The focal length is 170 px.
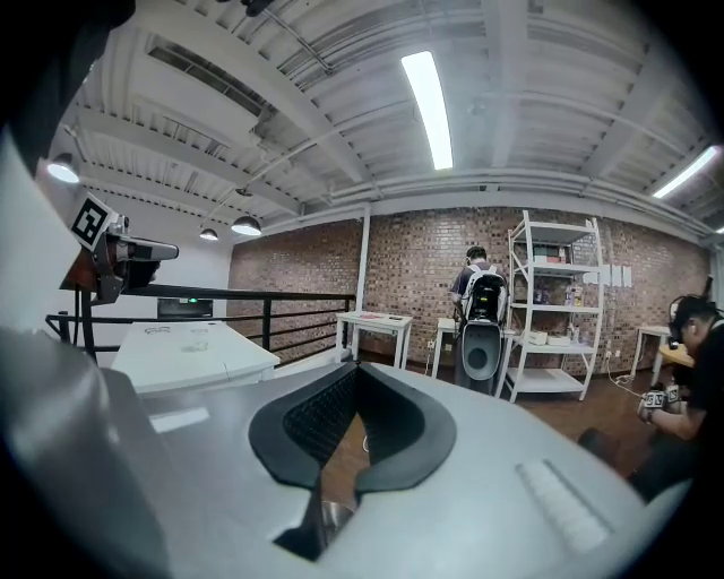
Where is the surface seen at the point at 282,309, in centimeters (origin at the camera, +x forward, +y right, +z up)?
(349.3, -174.7, -47.9)

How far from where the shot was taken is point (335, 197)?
264.9 cm

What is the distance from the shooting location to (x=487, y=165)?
1.717 meters

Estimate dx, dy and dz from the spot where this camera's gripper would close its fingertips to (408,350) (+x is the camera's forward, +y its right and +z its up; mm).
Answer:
(2205, 664, -843)

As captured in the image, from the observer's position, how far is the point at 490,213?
189.8cm

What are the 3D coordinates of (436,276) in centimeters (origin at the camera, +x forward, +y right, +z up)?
(221.0, 99.2, 14.6)

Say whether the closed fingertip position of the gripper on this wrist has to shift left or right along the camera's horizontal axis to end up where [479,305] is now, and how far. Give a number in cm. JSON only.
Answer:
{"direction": "right", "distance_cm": 93.9}

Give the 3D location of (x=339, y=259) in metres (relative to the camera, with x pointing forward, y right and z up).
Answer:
(2.947, -0.400, 0.485)

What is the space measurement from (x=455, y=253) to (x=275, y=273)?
12.095 ft

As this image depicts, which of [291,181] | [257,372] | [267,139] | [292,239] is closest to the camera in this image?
[257,372]

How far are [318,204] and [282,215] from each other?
1.264 metres

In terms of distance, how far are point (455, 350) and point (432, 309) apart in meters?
0.623

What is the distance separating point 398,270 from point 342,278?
0.991 m

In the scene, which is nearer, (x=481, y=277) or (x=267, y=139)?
(x=481, y=277)

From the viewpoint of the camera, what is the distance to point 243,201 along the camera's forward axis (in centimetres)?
331.0

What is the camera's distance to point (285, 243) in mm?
3669

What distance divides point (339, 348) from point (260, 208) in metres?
3.956

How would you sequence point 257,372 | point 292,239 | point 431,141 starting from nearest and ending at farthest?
point 257,372
point 431,141
point 292,239

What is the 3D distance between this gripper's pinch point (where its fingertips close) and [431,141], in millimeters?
1726

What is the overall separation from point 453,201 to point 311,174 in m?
2.138

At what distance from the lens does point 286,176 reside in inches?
97.60

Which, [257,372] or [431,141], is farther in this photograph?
[431,141]

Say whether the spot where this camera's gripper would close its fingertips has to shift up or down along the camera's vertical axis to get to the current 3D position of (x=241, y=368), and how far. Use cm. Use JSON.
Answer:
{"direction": "down", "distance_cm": 21.4}

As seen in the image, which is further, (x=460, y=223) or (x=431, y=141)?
(x=460, y=223)

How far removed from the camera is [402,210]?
8.059ft

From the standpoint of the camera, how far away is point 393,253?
2.506 m

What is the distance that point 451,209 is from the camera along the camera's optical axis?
2138 millimetres
